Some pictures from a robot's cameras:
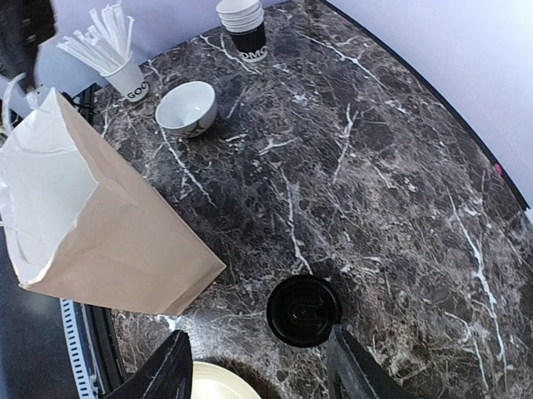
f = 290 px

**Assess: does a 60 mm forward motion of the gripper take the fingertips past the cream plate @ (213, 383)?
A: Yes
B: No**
B

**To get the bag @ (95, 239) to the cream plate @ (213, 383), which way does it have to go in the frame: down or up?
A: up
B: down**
B

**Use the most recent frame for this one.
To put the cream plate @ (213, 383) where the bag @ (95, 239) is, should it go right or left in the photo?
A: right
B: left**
B

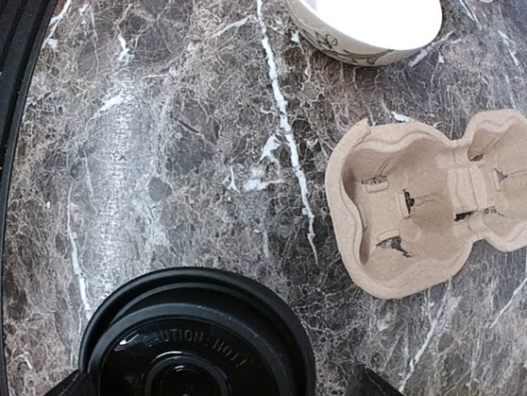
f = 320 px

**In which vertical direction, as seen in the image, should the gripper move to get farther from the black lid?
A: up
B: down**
B

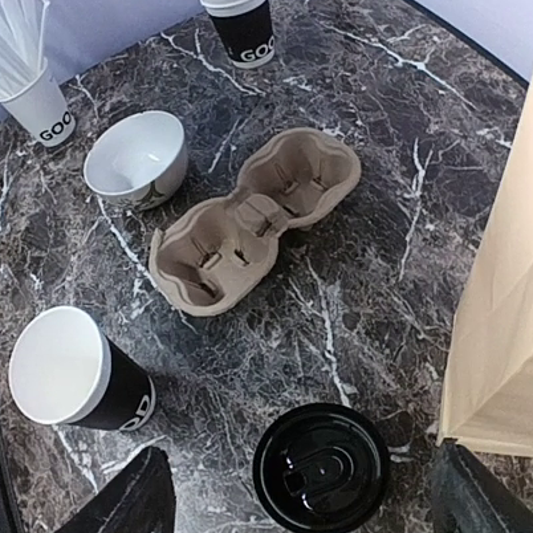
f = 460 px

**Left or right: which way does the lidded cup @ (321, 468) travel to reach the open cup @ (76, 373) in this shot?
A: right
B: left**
B

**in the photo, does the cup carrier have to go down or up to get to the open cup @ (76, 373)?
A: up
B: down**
B

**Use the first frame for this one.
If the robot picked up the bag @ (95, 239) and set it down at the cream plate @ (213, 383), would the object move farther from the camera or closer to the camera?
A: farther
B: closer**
A

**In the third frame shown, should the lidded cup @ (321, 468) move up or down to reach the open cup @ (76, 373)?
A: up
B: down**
A

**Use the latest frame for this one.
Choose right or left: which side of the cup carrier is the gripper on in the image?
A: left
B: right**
B

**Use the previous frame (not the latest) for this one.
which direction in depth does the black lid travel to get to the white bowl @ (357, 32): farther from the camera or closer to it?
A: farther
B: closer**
A

